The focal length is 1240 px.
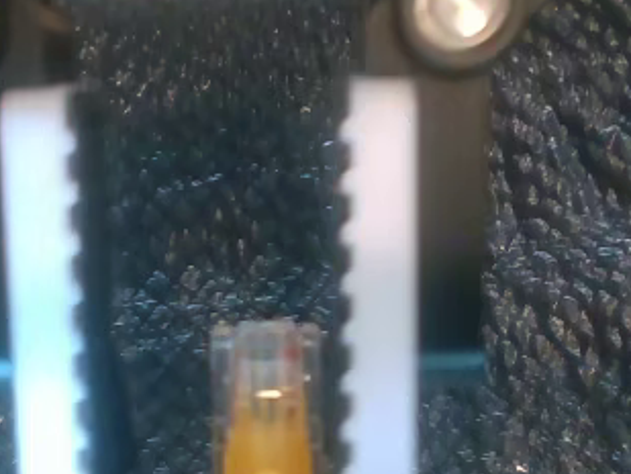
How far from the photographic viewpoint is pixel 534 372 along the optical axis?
1.447ft

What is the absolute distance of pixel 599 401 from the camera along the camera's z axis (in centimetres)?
43.8

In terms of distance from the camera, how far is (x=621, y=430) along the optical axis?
0.436 metres

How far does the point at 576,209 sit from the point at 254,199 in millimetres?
117

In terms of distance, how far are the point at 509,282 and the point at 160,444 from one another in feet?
0.452

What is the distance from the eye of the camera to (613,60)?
1.556ft

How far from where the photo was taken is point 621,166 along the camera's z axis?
1.514ft

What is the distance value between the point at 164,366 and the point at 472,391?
110mm

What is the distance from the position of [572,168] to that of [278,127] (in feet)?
0.357

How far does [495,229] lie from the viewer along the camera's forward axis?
455 mm

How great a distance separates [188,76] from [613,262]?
0.559 ft

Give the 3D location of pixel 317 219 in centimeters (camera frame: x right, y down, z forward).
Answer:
(0.1, -0.6, 45.5)

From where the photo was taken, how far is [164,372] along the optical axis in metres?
0.441

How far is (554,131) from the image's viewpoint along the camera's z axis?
465mm

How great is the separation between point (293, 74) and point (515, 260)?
0.108 meters

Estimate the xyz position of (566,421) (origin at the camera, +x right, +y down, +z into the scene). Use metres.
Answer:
(0.088, 0.065, 0.437)

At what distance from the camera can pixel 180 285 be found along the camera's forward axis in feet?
1.473

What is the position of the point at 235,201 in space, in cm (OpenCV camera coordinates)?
(-2.9, -1.3, 45.7)
